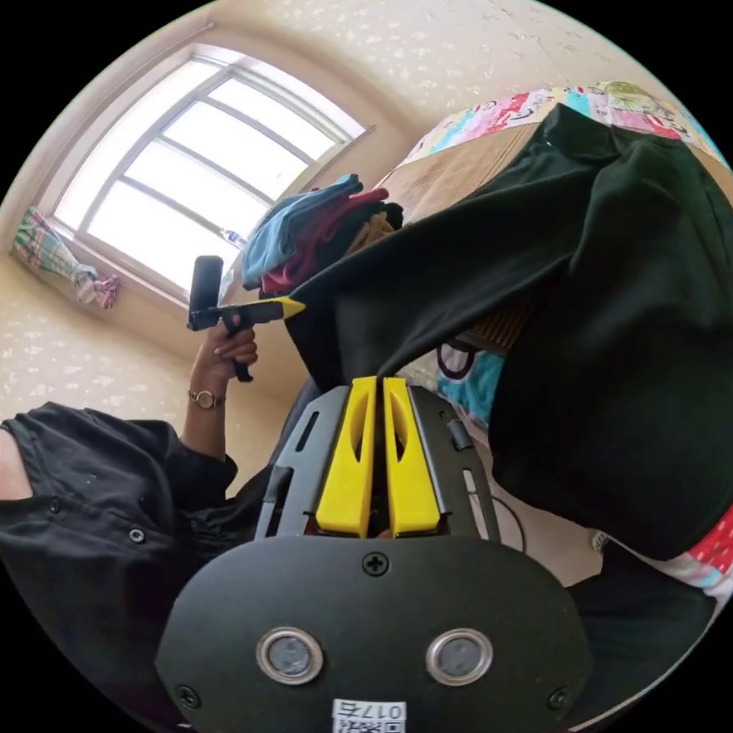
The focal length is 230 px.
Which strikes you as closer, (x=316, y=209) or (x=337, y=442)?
(x=337, y=442)

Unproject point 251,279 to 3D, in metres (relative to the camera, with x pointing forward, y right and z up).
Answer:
(0.540, -0.294, 0.227)

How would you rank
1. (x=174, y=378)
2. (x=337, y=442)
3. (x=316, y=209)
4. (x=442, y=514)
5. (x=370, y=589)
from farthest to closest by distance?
1. (x=174, y=378)
2. (x=316, y=209)
3. (x=337, y=442)
4. (x=442, y=514)
5. (x=370, y=589)

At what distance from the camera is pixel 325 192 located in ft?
1.29

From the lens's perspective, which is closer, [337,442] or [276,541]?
[276,541]

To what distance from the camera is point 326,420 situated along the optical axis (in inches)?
3.51

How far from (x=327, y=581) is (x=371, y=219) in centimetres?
57.8

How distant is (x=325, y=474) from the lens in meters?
0.07

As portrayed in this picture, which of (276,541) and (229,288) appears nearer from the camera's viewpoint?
(276,541)

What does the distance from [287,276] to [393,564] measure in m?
0.47

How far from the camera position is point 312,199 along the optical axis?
38.5 centimetres

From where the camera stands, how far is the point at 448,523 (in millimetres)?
53

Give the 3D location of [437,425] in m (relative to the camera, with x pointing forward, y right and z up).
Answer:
(0.085, 0.027, -0.023)

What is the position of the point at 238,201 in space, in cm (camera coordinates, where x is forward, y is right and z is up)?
(118.6, -83.9, 109.3)

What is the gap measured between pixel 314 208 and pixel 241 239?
117.1cm

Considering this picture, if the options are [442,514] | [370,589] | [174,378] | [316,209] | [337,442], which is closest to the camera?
[370,589]

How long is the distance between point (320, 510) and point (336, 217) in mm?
509

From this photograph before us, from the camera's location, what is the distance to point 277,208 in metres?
0.54

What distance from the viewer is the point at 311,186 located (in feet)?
4.03

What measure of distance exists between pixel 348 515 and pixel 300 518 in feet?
0.05

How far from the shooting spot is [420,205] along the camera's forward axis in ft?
1.76

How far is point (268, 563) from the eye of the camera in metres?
0.04
